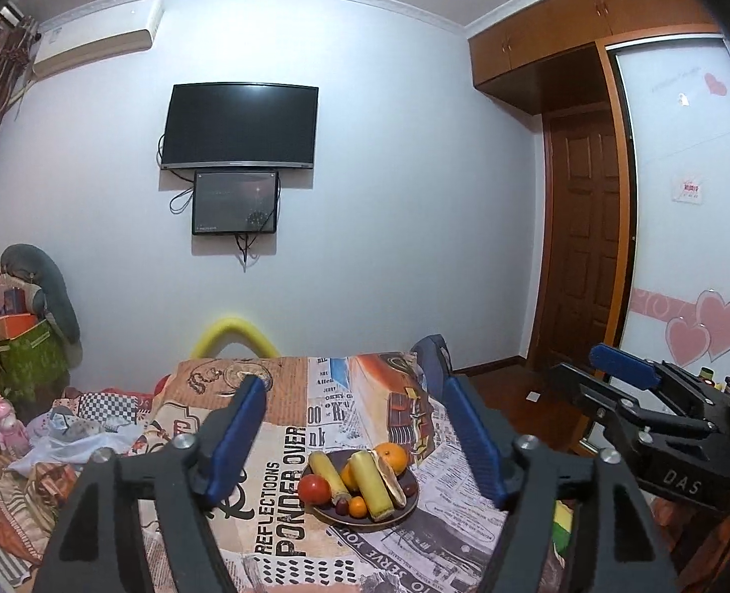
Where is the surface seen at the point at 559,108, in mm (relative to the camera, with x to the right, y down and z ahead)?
(1450, -1389, 1635)

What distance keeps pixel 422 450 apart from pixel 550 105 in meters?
2.361

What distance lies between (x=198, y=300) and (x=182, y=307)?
0.094 metres

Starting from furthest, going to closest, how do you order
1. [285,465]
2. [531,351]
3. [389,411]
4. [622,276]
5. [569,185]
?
[531,351]
[569,185]
[622,276]
[389,411]
[285,465]

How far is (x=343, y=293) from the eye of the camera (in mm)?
1608

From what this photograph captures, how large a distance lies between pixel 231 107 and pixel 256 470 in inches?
55.97

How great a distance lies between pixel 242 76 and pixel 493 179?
1652 millimetres

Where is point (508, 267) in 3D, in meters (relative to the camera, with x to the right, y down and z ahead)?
(1.032, -0.208, 2.048)

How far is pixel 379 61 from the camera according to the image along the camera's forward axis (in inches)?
54.92

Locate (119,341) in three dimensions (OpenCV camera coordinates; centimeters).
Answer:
(-123.3, 22.8, 118.5)

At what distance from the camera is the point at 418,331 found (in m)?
1.845

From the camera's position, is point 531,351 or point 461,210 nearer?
point 461,210

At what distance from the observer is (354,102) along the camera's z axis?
4.627ft

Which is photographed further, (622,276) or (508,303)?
(508,303)

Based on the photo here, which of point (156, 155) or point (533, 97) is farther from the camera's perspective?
point (533, 97)

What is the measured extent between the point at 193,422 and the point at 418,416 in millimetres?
494

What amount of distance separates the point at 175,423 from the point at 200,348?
0.949 meters

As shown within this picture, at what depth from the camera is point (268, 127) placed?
1.226 metres

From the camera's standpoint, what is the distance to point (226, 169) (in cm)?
120.7

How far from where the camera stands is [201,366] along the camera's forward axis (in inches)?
27.83

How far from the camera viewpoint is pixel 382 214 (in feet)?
5.260

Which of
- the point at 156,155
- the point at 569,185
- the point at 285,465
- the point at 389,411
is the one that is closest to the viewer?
the point at 285,465

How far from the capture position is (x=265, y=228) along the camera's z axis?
51.93 inches
